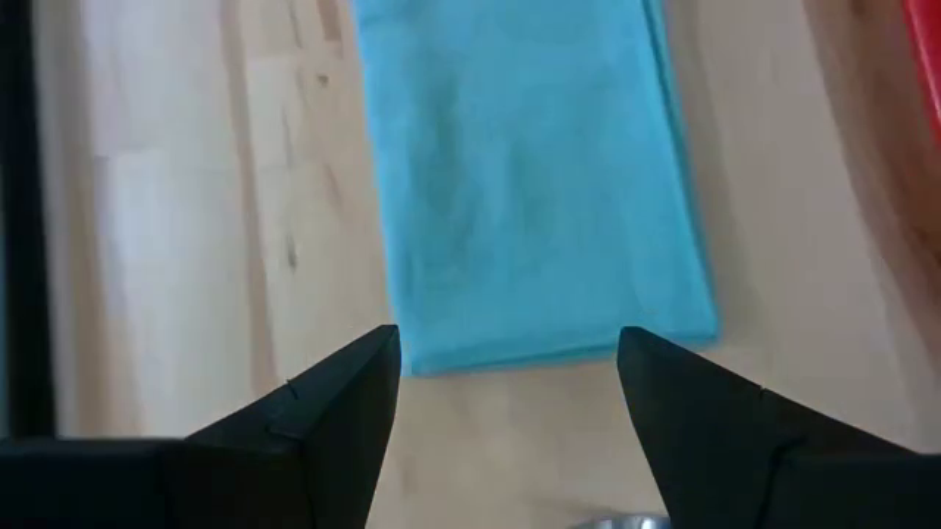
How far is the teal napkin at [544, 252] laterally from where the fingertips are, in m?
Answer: The lateral move that lines the hand up with the teal napkin at [544, 252] is 0.018 m right.
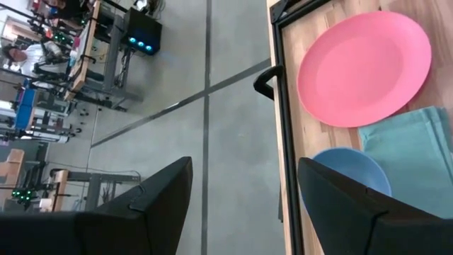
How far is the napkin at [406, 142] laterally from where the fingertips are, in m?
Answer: The lateral move that lines the hand up with the napkin at [406, 142] is 0.302 m right.
